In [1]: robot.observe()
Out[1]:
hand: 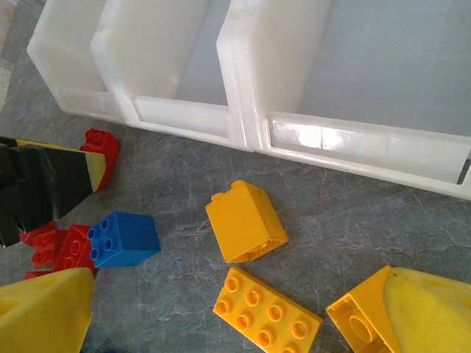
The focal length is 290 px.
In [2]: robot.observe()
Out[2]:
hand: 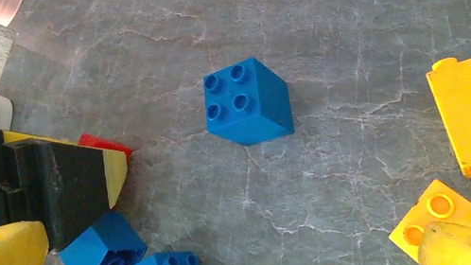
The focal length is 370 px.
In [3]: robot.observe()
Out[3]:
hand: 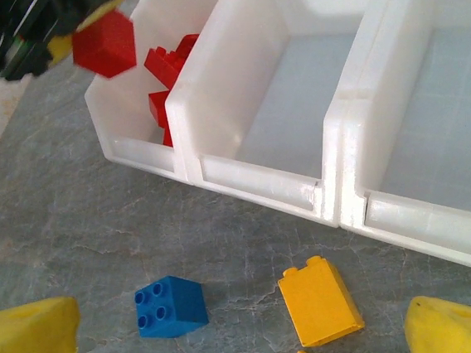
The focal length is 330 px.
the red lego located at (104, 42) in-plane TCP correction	Left 0.075 m / up 0.069 m
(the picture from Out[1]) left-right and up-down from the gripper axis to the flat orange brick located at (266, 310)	Right 0.016 m / down 0.074 m
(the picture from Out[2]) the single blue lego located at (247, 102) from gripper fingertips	0.087 m
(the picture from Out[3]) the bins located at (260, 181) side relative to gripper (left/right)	Right
